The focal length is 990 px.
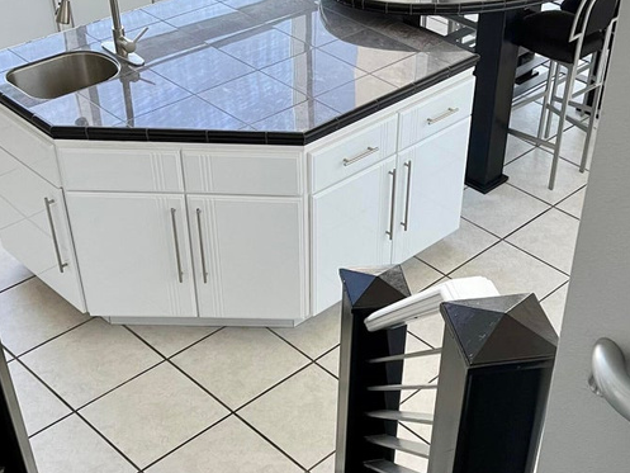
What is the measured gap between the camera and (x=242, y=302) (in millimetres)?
3566

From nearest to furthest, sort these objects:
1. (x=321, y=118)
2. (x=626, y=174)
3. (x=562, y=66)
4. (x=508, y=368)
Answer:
(x=626, y=174) → (x=508, y=368) → (x=321, y=118) → (x=562, y=66)

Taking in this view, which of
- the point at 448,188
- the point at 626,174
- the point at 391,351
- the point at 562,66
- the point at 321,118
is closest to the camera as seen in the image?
the point at 626,174

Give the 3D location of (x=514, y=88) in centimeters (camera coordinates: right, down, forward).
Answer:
(93, -69, 460)

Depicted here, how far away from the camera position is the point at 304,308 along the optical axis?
3.60 metres

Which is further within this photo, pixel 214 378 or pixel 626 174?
pixel 214 378

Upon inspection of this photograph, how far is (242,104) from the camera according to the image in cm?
330

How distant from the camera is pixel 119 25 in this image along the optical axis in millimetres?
3546

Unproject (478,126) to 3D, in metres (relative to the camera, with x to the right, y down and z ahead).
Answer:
(0.73, -0.49, 4.41)

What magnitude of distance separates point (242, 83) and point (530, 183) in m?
1.69

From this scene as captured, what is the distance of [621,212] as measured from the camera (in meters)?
1.12

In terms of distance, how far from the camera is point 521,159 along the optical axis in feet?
15.6

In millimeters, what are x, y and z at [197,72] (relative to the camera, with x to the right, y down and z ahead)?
(-400, -558, 3498)

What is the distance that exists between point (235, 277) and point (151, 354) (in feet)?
1.41

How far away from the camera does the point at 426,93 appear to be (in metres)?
3.52

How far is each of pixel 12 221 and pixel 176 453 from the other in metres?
1.13

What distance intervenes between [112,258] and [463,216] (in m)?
1.60

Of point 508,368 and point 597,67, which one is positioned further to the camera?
point 597,67

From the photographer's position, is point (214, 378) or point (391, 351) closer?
point (391, 351)

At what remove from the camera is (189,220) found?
3365 millimetres

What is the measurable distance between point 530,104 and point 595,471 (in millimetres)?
4020

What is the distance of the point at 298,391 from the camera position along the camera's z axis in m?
3.43

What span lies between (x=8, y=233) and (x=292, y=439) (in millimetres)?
1384
